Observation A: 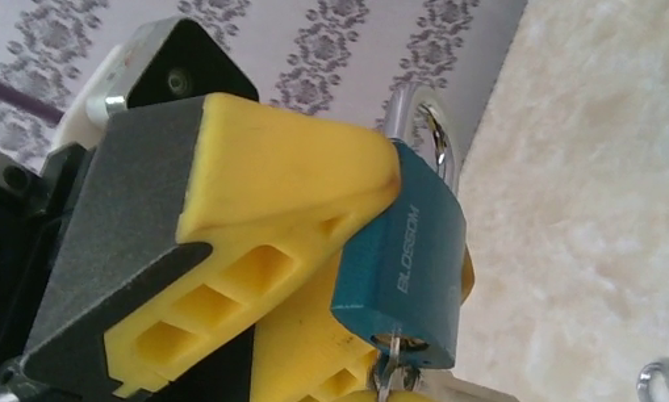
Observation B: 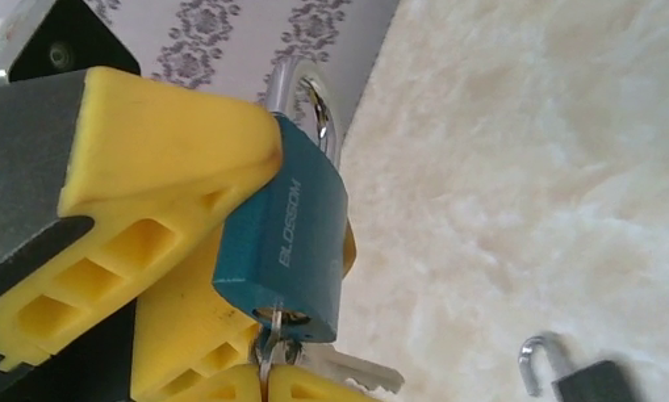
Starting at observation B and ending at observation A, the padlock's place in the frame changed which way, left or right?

right

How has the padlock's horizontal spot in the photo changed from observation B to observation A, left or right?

right

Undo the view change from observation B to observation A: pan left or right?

right

